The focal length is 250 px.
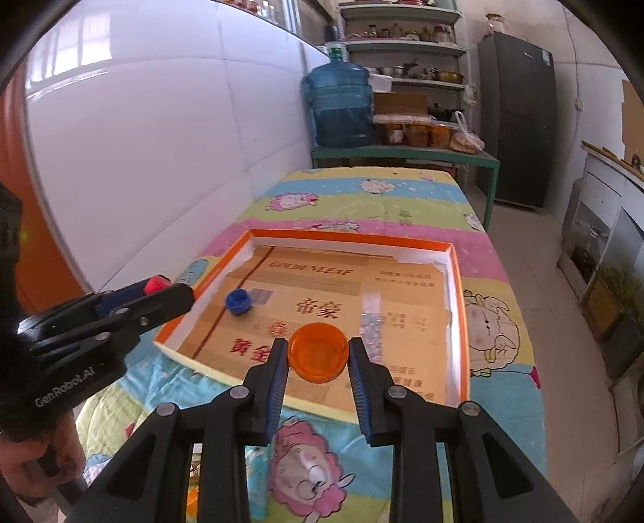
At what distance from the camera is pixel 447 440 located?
0.205 feet

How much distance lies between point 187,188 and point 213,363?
31.6 cm

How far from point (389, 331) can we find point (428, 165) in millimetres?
1586

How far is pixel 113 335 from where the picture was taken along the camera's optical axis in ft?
0.25

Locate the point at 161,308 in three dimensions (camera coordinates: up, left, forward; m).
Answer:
(-0.015, 0.087, 0.116)

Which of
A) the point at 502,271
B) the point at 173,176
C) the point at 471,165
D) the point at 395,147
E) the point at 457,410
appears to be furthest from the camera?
the point at 471,165

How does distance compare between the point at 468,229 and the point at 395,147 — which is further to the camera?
the point at 395,147

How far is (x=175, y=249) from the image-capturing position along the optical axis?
367 mm

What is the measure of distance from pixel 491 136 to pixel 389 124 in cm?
124.0

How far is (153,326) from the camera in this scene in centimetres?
11.2

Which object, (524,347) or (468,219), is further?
(468,219)

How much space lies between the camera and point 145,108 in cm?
23.7

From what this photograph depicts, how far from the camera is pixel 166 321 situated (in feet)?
0.39

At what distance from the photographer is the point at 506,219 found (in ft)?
4.57

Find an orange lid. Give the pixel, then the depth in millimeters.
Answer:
(318, 352), 118 millimeters

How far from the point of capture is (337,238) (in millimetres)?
338

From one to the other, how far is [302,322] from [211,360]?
0.347 feet

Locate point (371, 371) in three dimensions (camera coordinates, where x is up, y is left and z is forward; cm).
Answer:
(-3.6, -2.1, 9.2)
